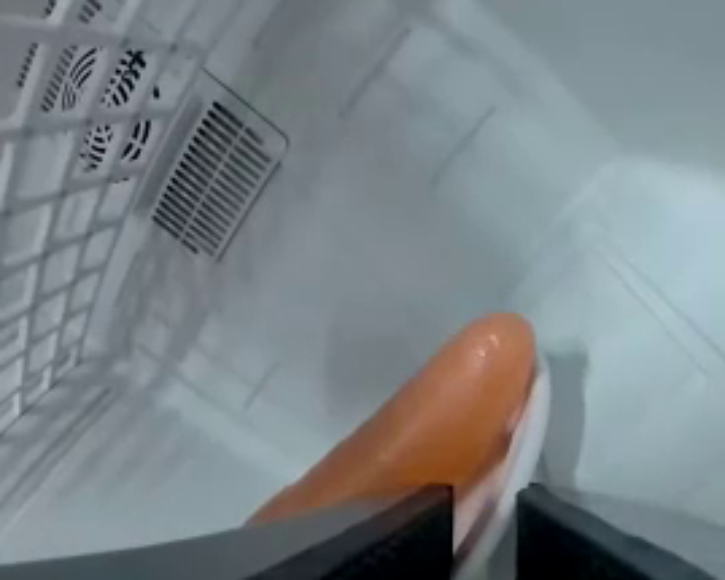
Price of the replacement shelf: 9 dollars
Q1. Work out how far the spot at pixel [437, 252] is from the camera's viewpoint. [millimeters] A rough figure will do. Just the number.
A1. 228

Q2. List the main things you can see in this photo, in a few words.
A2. orange rounded object, white dish edge, slatted vent, white rack, dark gripper fingers

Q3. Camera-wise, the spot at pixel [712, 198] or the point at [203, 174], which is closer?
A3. spot at pixel [712, 198]

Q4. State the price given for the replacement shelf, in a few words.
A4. 9 dollars

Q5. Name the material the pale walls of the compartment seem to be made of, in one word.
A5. plastic

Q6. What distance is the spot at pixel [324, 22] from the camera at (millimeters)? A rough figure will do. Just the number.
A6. 193

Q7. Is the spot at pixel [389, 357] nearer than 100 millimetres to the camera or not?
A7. nope

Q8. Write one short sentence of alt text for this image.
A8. A gripper holds the rim of a white dish with a smooth orange item on it inside a pale, fridge-like compartment.

